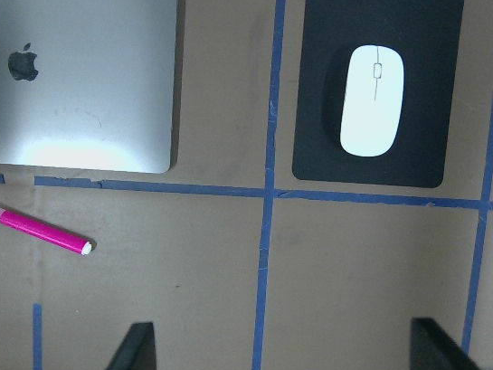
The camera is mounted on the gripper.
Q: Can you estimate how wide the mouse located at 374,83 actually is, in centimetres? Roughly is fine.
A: 6 centimetres
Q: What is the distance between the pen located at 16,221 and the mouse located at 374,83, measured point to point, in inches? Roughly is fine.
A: 16 inches
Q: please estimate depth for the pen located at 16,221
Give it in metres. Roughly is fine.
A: 0.44 metres
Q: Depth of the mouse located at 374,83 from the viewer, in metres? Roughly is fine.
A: 0.42 metres
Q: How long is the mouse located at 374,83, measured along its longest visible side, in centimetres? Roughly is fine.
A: 11 centimetres
